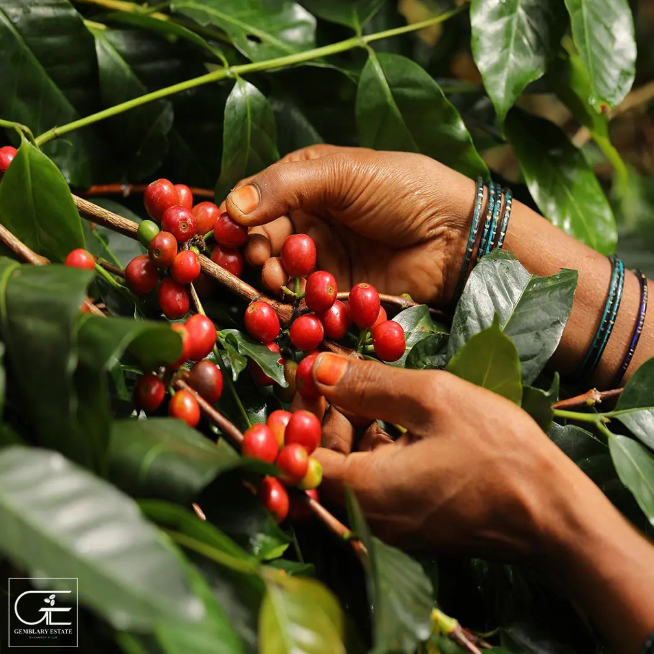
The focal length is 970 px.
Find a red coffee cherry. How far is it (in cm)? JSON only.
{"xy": [200, 336], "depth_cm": 36.4}
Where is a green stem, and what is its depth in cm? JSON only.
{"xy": [235, 68], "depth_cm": 46.8}
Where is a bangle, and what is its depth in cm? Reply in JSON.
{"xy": [636, 329], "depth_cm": 47.0}
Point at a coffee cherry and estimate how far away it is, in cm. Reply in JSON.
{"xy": [304, 430], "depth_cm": 36.1}
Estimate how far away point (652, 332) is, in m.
0.474
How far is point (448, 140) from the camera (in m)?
0.489
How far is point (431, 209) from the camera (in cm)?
47.2
